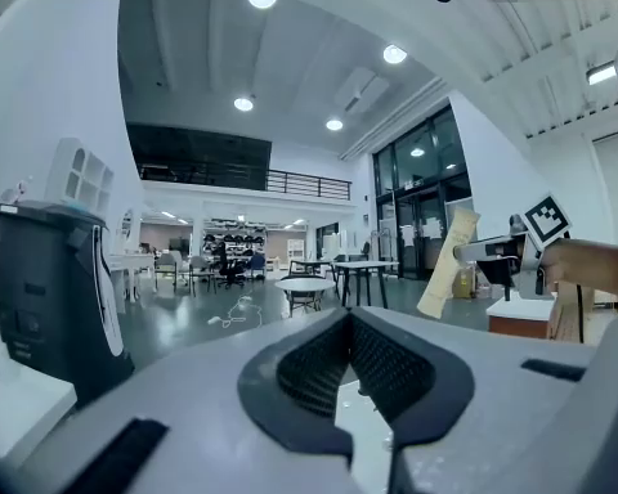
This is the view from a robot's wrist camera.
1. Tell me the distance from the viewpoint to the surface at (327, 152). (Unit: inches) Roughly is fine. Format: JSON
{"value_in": 283}
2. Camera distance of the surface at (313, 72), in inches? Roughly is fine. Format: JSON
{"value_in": 170}
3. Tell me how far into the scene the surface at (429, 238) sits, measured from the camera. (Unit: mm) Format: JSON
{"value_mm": 4533}
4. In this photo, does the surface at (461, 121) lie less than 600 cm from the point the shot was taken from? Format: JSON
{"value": true}
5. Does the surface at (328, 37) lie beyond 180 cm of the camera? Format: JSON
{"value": true}
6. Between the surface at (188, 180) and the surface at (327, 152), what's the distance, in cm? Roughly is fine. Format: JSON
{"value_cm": 531}
